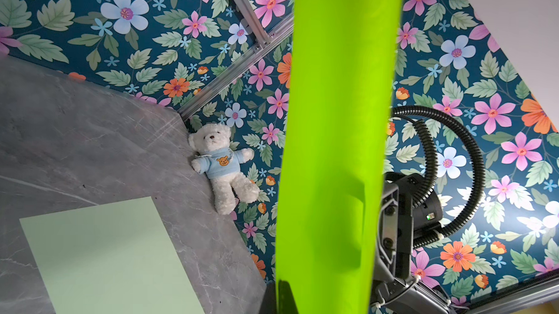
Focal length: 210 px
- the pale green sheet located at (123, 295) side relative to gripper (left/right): left
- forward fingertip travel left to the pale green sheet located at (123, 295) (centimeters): 16.4
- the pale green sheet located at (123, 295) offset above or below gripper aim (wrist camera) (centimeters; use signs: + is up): -24.4
